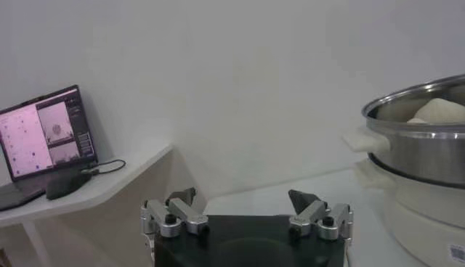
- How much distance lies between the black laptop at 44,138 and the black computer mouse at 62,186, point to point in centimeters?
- Approximately 38.5 cm
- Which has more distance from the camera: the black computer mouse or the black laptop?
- The black laptop
